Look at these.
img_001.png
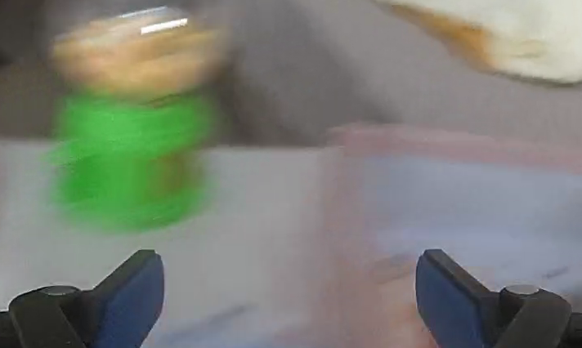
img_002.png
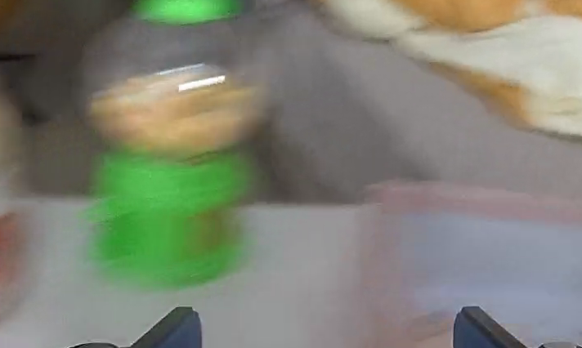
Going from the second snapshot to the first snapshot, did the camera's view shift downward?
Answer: yes
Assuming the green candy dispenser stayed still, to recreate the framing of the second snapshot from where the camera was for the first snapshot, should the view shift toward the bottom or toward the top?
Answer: toward the top
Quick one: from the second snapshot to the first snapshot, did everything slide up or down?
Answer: up
